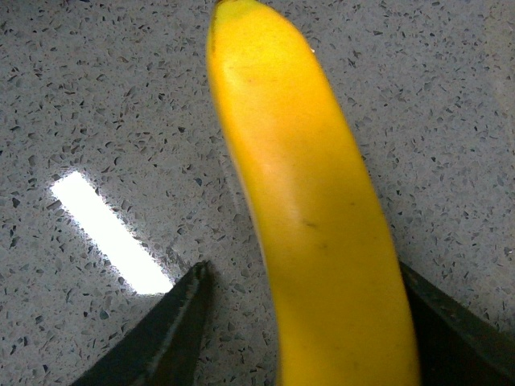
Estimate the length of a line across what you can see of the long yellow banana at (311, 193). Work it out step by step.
Real size ~ 3.2 cm
Opposite edges: (250, 208), (370, 180)
Size in the image = sqrt((370 - 250)**2 + (208 - 180)**2) = 123 px
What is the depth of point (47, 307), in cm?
9.8
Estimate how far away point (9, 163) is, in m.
0.104
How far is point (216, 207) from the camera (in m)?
0.113
